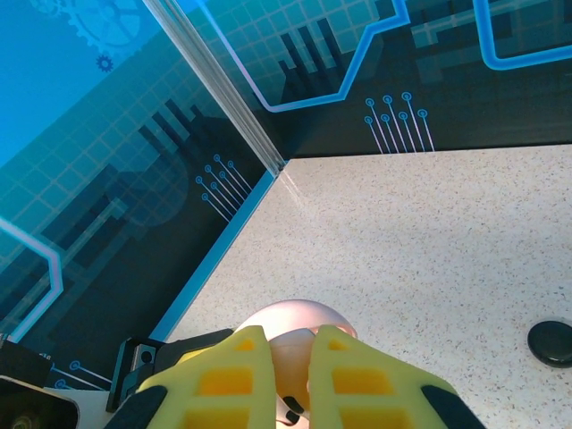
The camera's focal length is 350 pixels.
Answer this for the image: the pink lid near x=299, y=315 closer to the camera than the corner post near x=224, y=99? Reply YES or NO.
YES.
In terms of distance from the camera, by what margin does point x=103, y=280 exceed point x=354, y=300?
Around 0.140 m.
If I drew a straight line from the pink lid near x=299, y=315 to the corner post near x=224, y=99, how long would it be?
Around 0.800 m.
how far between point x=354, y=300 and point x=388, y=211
Around 0.183 m.
